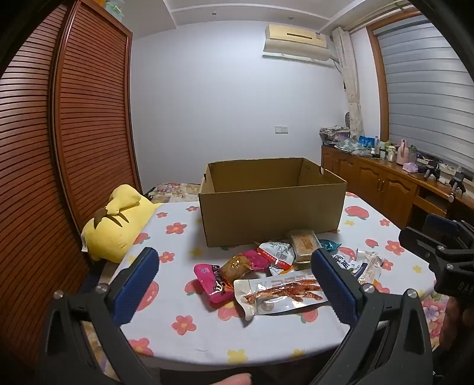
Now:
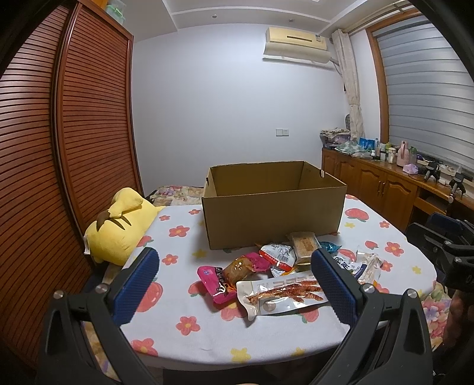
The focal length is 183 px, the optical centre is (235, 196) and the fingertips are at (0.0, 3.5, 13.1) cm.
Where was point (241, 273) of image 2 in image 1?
[239, 272]
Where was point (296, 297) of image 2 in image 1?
[294, 296]
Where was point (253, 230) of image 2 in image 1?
[251, 227]
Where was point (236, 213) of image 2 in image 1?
[233, 210]
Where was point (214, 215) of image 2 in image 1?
[211, 212]
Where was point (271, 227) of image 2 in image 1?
[269, 225]
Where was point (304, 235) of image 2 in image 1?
[303, 233]
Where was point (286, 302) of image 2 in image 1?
[284, 301]
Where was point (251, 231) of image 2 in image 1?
[249, 228]
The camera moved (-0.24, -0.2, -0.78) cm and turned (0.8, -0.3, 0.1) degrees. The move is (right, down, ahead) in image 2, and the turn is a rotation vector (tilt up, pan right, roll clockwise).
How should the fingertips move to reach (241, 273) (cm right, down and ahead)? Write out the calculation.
Match in image 1: (239, 272)
Lens distortion: small
Corrected for the turn = (239, 272) rotated by (-0.8, 0.3, -0.1) degrees = (240, 275)
Disparity in y = 275 - 273 = 2 px, too small to triangulate
Depth by eye: about 27.3 cm
Right of the camera: about 0.9 cm
Down from the camera: about 12.3 cm
From the fingertips = (right, down, depth) - fingertips = (0.9, 12.3, 27.3) - (0.0, 3.5, 13.1) = (0.9, 8.8, 14.2) cm
Is that point where the fingertips would close? no
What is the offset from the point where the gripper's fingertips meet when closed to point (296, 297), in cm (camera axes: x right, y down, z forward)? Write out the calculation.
Match in image 1: (294, 296)
Lens distortion: too large to triangulate
Depth by eye: about 23.3 cm
Right of the camera: about 9.0 cm
Down from the camera: about 15.1 cm
From the fingertips = (right, down, depth) - fingertips = (9.0, 15.1, 23.3) - (0.0, 3.5, 13.1) = (9.0, 11.6, 10.2) cm
Is that point where the fingertips would close? no
